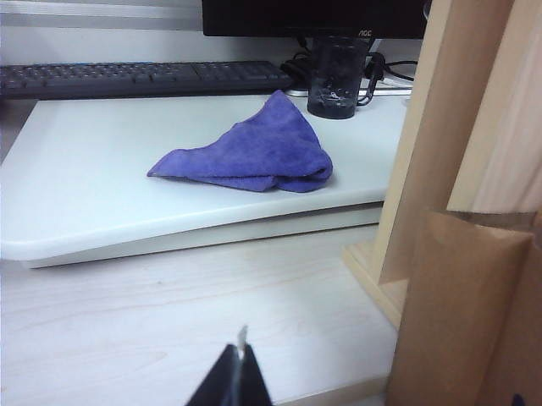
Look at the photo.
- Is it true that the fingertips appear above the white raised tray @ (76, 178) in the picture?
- no
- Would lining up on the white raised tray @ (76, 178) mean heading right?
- no
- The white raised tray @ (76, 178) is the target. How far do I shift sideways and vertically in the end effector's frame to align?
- 18.0 centimeters to the left / 7.3 centimeters down
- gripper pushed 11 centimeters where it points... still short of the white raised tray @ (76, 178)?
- yes
